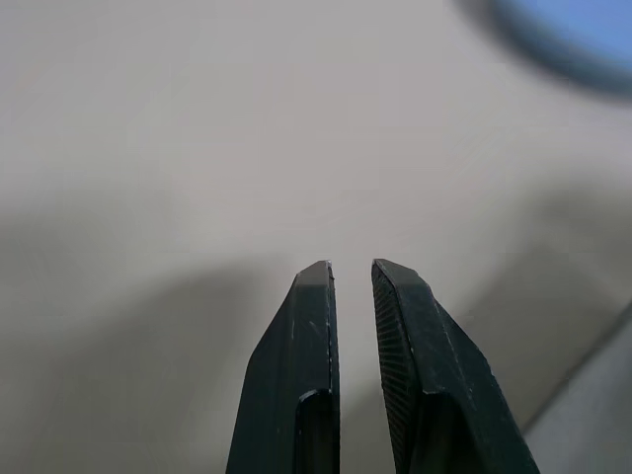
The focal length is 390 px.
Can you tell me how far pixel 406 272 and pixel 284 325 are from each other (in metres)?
0.030

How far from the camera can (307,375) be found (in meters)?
0.060

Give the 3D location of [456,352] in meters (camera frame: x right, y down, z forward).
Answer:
(0.023, 0.019, 0.065)

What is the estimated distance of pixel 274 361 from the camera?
0.065 m

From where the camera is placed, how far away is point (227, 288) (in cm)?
13.6

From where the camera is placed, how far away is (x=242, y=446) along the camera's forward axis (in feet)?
0.181

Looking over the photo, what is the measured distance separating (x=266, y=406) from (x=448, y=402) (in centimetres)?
2.8

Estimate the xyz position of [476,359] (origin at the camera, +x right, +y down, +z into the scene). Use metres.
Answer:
(0.027, 0.020, 0.065)

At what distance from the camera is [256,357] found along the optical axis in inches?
2.66

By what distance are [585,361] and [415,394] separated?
0.124 meters

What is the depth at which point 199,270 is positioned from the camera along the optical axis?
0.457 feet

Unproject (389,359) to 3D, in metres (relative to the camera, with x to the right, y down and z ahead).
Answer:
(0.014, 0.024, 0.076)

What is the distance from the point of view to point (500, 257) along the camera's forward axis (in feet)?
0.550

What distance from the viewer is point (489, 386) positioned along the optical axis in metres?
0.061

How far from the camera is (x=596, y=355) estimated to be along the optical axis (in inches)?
5.82
